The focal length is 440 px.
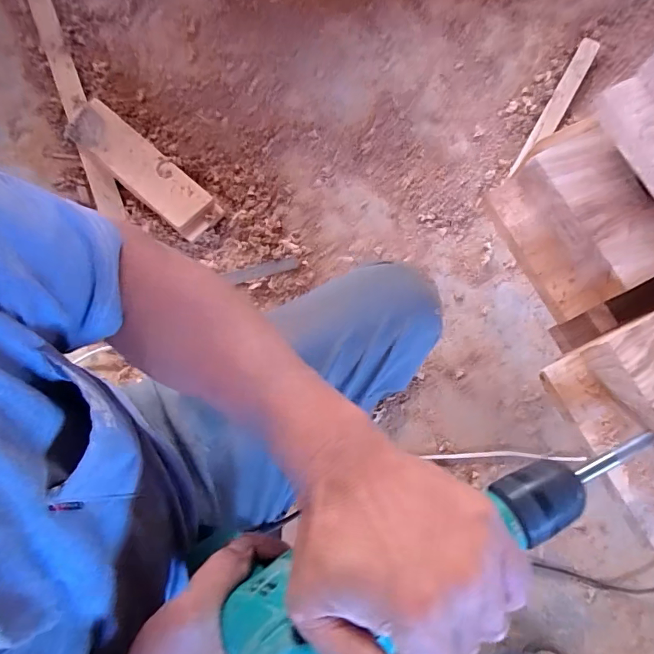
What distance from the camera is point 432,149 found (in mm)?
1079

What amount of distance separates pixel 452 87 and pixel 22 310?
1177 mm

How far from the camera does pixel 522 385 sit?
94.8cm

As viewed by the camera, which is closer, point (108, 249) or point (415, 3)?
point (108, 249)

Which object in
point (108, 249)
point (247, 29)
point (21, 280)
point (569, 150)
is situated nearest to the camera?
point (21, 280)

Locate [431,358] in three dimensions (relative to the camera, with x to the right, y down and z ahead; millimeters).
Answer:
(226, 68, 959)

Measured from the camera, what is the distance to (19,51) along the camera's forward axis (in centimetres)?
110.1

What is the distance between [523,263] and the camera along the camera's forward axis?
350 mm

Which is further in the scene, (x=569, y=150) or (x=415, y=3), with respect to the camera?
(x=415, y=3)

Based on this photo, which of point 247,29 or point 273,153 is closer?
point 273,153

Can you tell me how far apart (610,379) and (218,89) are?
1.13 metres

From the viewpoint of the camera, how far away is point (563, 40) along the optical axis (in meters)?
1.19

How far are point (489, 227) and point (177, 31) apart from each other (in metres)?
0.98

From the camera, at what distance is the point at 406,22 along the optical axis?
117.1cm

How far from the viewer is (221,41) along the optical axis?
107.9 centimetres

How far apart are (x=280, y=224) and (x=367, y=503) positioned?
866 mm

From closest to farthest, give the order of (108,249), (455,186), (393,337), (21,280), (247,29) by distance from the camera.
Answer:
(21,280) → (108,249) → (393,337) → (455,186) → (247,29)

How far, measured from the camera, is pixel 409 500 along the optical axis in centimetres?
22.3

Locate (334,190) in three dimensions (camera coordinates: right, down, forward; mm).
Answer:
(19, -323, 1052)

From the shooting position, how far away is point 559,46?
119.6 centimetres

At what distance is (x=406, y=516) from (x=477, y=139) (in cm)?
107.1

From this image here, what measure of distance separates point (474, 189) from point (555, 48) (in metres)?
0.52

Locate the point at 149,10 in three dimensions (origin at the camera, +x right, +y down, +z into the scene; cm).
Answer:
(-46.1, -82.3, 115.6)
